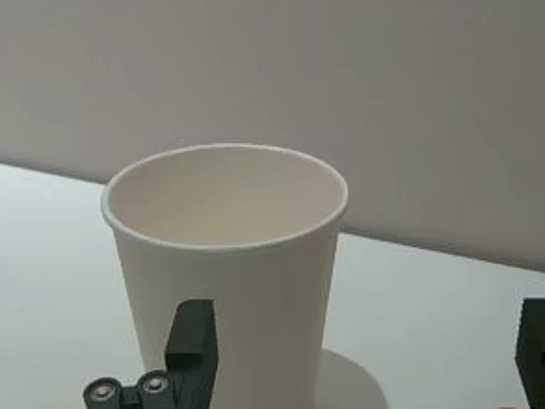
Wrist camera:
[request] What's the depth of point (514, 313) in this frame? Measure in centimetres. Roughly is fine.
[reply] I'd say 39 centimetres.
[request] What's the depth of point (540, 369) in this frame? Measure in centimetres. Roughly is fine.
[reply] I'd say 16 centimetres.
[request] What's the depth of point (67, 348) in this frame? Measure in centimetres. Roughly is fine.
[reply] I'd say 37 centimetres.
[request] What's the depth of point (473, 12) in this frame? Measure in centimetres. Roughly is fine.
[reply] I'd say 38 centimetres.
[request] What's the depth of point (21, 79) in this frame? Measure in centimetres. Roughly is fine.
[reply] I'd say 54 centimetres.
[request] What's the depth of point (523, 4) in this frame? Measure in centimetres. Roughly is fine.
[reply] I'd say 37 centimetres.
